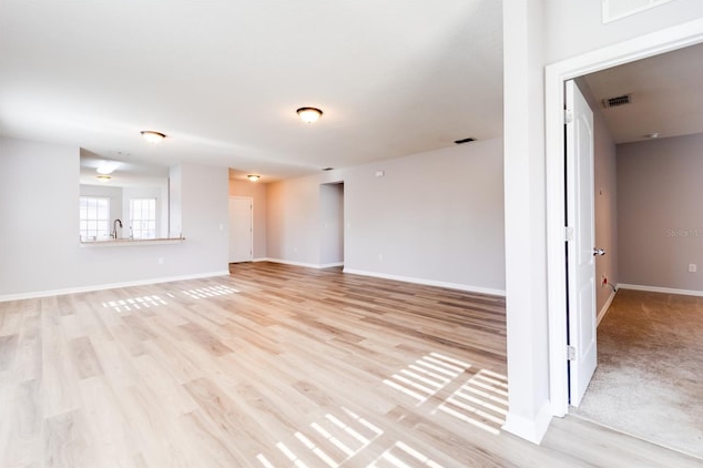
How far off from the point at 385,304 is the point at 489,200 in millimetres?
2476

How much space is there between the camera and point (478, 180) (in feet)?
16.9

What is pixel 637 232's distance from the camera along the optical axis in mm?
5304

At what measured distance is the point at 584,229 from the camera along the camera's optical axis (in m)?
2.08

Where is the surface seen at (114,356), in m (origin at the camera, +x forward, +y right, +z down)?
(2.69, -2.10, 1.09)

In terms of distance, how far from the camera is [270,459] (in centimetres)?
148

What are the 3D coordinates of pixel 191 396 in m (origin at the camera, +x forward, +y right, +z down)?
(2.04, -1.08, 1.09)

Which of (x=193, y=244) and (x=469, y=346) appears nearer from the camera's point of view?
(x=469, y=346)

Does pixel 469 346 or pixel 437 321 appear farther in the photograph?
pixel 437 321

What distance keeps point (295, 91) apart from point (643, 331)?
4505 mm

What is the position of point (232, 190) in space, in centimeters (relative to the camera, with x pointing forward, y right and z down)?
(900, -354, -131)

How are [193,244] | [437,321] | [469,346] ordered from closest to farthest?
[469,346] → [437,321] → [193,244]

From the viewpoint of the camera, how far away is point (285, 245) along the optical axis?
30.2ft

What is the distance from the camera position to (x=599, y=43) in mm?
1637

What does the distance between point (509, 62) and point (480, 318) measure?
9.58 feet

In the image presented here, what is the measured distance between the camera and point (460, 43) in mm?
2373

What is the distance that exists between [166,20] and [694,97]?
525 centimetres

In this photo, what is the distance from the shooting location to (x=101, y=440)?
5.31 feet

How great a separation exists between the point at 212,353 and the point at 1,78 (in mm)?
3271

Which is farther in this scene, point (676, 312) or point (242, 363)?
point (676, 312)

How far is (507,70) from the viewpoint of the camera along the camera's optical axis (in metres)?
1.64

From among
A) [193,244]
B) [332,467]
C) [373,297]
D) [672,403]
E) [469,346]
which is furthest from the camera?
[193,244]

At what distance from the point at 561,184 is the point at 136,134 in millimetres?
5447
